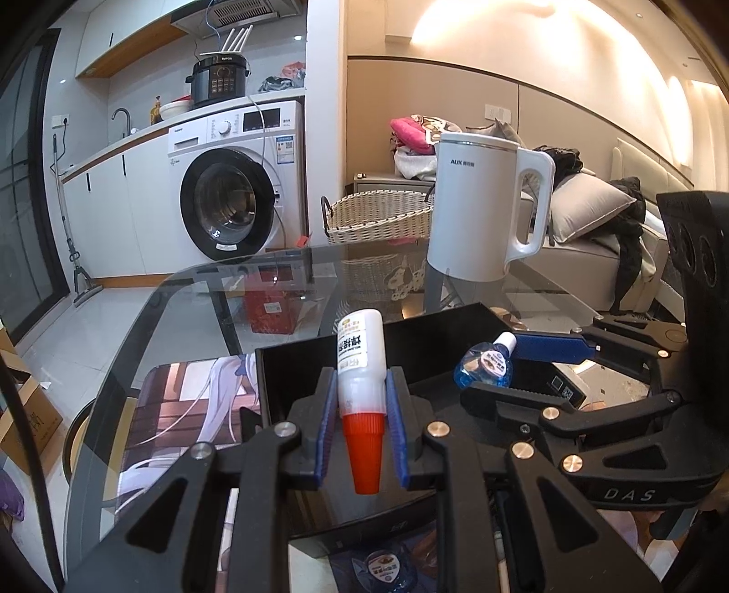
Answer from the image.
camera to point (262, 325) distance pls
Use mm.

329 mm

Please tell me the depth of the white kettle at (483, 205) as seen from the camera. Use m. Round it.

0.36 m

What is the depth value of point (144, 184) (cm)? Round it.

100 cm

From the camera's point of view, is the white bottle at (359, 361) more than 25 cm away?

no

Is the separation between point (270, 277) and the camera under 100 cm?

yes

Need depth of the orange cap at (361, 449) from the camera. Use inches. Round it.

4 in

